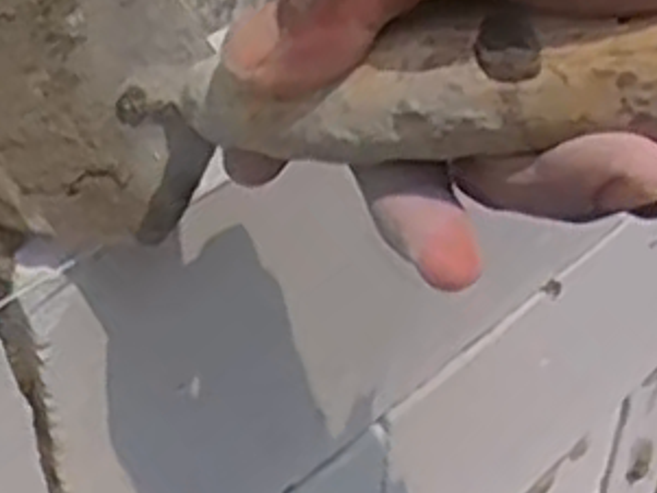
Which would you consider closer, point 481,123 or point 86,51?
point 481,123

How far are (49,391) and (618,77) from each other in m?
0.231

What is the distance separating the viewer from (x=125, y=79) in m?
0.344

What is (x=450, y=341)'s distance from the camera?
61.3 centimetres

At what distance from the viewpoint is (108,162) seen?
35.0 centimetres

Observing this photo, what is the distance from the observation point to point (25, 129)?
35.5 cm

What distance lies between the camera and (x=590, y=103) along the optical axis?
24.1 cm

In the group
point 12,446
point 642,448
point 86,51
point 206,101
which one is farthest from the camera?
point 642,448

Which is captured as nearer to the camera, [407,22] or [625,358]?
[407,22]

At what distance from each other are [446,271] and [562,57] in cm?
5.4

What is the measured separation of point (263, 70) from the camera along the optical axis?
0.847 ft

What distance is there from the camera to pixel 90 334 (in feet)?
1.289

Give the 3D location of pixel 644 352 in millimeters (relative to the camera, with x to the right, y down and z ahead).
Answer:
(223, 75, 876)

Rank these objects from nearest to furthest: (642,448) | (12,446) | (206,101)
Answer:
(206,101) → (12,446) → (642,448)

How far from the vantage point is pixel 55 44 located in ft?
1.147

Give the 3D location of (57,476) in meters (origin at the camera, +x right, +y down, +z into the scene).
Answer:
(-0.094, 0.080, 0.420)

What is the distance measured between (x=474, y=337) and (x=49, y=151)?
315 mm

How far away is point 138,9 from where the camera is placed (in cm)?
33.9

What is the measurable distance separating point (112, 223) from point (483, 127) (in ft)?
0.463

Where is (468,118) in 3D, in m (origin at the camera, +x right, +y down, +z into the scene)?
(0.029, -0.026, 0.253)

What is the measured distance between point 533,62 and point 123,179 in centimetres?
14.7

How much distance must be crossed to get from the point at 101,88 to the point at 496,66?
142mm
